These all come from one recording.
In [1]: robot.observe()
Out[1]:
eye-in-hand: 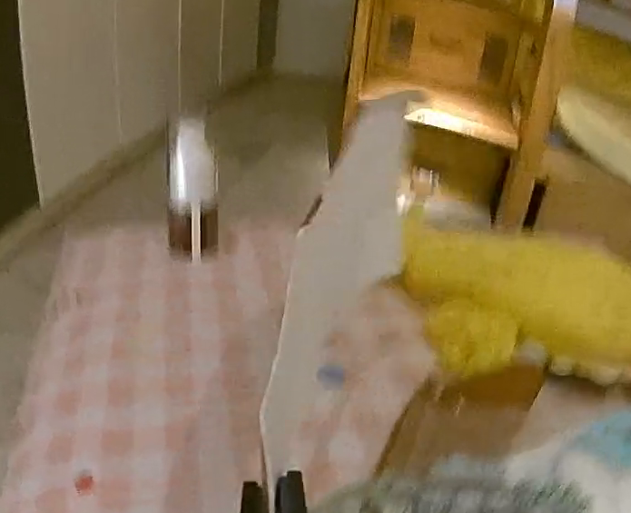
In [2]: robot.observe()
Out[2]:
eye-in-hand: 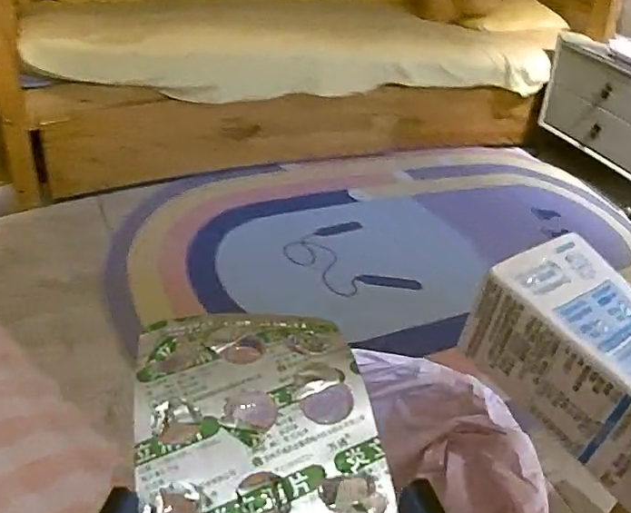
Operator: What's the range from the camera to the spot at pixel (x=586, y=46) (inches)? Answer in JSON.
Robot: {"answer_in": 59.5}
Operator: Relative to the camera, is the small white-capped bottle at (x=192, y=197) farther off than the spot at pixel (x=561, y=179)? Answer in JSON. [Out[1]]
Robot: {"answer": false}
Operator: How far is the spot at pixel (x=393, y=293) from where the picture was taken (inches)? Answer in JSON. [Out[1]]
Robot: {"answer_in": 13.7}
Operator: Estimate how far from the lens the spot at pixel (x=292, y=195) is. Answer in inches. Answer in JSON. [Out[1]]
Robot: {"answer_in": 57.6}
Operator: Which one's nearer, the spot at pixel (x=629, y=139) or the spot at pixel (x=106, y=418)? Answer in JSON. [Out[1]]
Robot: {"answer": "spot at pixel (x=106, y=418)"}
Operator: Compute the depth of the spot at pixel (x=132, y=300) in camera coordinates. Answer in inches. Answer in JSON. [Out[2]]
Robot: {"answer_in": 36.6}
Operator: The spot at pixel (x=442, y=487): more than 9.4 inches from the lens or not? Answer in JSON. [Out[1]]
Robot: {"answer": false}
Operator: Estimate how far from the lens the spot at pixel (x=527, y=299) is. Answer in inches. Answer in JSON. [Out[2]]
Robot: {"answer_in": 6.8}
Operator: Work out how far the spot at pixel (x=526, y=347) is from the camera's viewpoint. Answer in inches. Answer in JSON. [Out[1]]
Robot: {"answer_in": 11.1}
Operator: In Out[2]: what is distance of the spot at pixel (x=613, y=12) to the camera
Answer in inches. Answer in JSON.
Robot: {"answer_in": 66.0}
